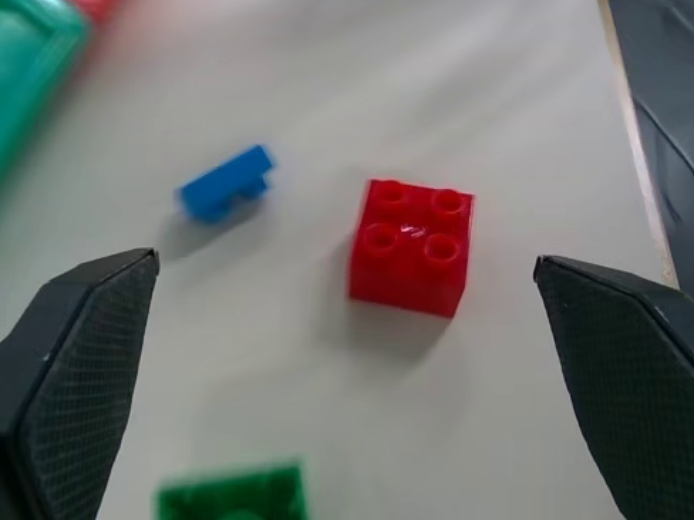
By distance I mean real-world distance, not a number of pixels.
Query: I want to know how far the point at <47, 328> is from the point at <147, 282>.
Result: approximately 3.0 centimetres
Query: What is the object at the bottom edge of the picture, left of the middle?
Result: It is a green toy brick, partly cut off by the edge of the picture.
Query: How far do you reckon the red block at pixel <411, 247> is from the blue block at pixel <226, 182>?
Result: approximately 6.4 centimetres
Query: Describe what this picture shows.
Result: Two dark gripper fingers are held apart above a pale surface with red, blue and green toy bricks on it.
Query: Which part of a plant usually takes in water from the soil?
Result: The roots
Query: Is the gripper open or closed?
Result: It is open
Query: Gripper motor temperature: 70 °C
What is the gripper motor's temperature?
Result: 70 °C
